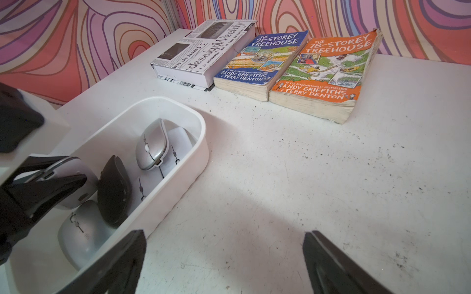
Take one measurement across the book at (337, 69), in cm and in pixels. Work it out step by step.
Actual span ≈ 13.7 cm
Endpoints: (298, 54), (364, 81)
Apparent span = √((364 - 298)² + (81 - 54)²) = 71 px
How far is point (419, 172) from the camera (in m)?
0.203
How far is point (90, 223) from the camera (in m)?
0.218
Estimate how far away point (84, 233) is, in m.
0.214
